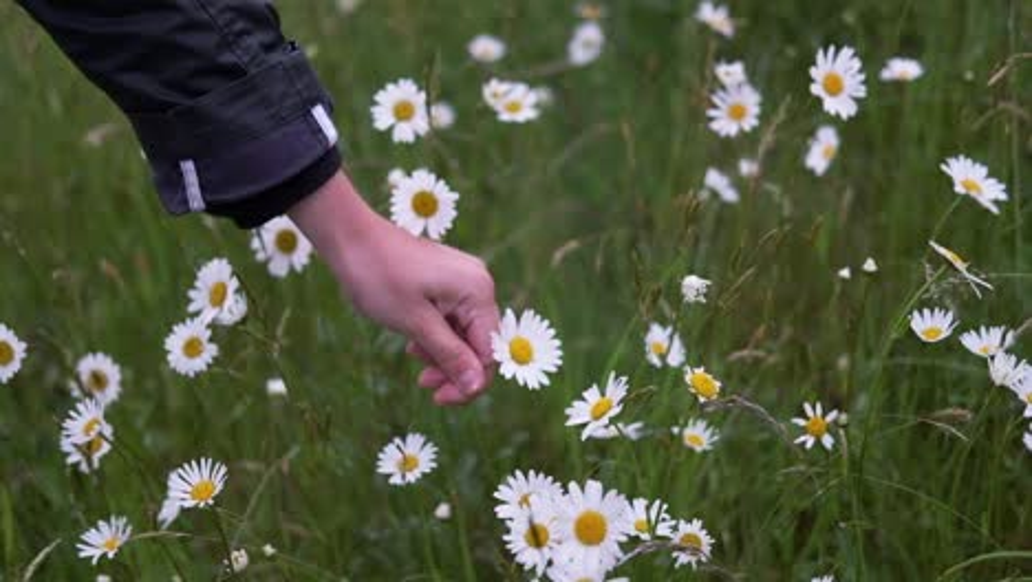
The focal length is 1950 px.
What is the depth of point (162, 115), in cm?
122.0
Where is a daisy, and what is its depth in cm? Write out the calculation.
Pixel: (594, 525)
Opposite edges: (594, 481), (594, 563)
Span in pixels = 563 − 481 = 82 px
True span ≈ 5.0 cm
Depth = focal length × true span / span in pixels = 1950 × 5.0 / 82 = 118.9 cm
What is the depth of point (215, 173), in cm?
122.9
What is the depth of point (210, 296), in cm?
151.6
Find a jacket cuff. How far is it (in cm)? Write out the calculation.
Pixel: (243, 144)
Opposite edges: (155, 177), (331, 106)
Span in pixels = √((331 − 155)² + (177 − 106)²) = 190 px
True span ≈ 11.9 cm
Depth = focal length × true span / span in pixels = 1950 × 11.9 / 190 = 122.1 cm
